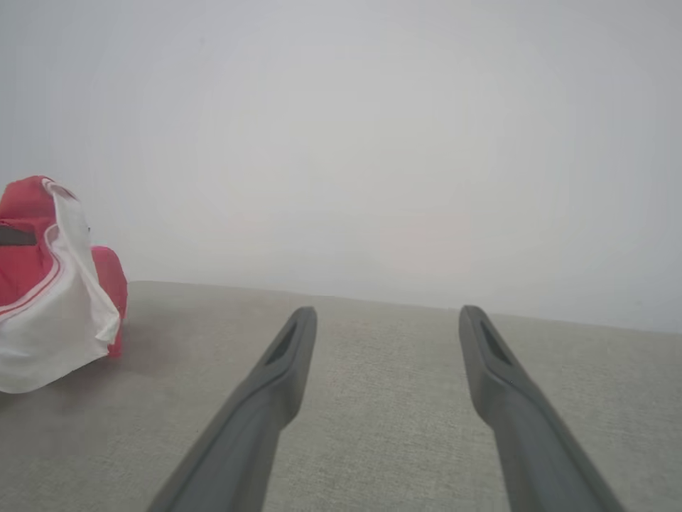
Could you check which is nearer to the camera, the surface at 521,124 or the garment at 33,305? the garment at 33,305
How far away does the surface at 524,198 sit from the point where this was shot? 480 millimeters
180 millimeters: is the surface at 19,412 farther than that from the camera? yes
Need the closer of the surface at 15,148 and the surface at 284,310 to the camera. the surface at 284,310
